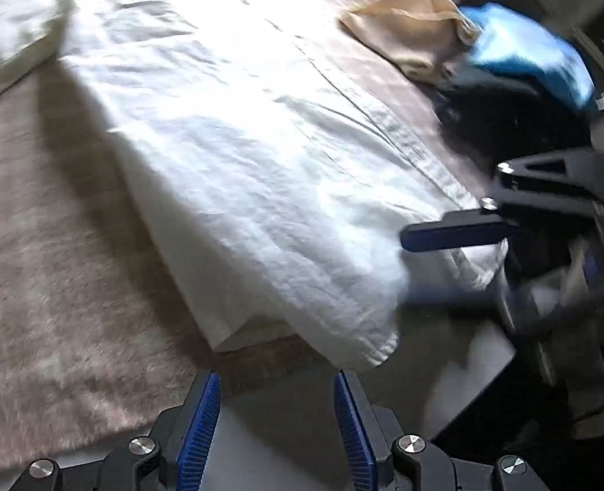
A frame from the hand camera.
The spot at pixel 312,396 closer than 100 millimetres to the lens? No
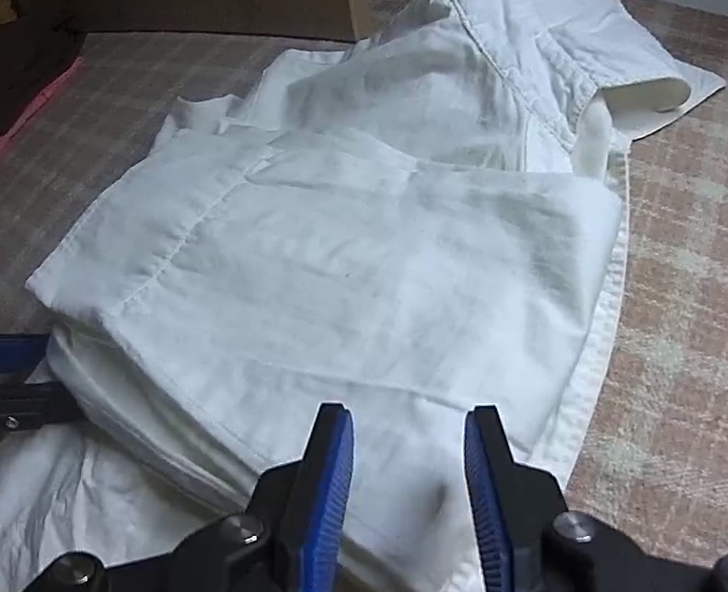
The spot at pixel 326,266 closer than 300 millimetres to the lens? Yes
